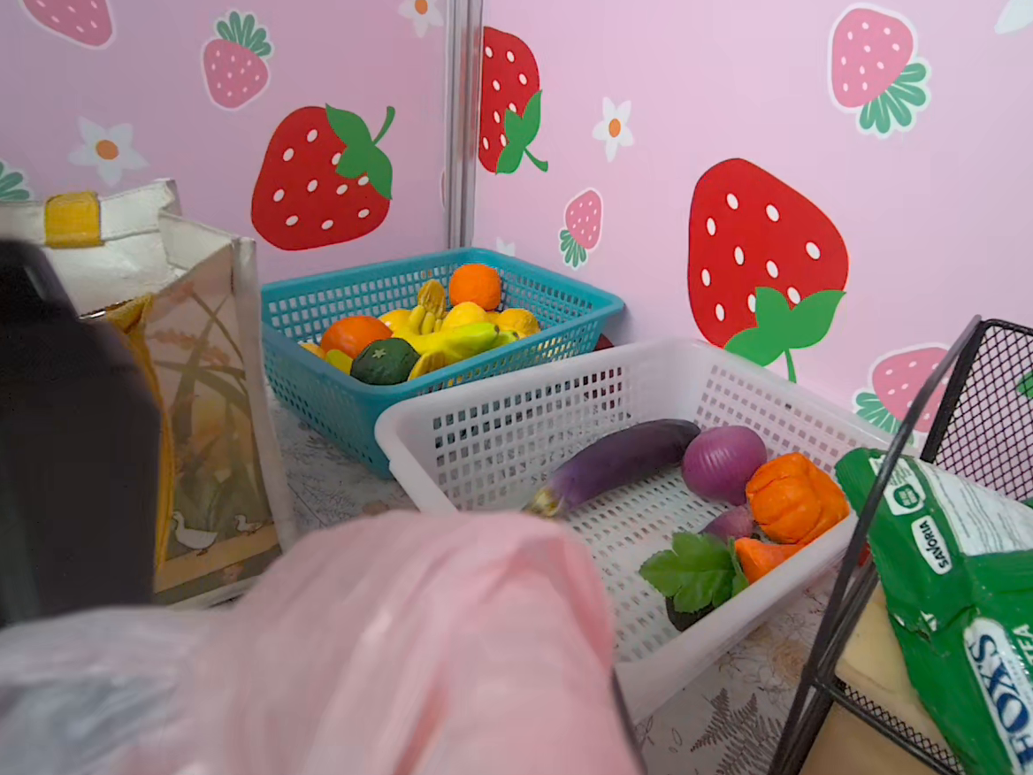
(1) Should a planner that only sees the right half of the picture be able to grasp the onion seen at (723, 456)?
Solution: yes
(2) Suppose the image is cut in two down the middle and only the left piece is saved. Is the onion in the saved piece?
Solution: no
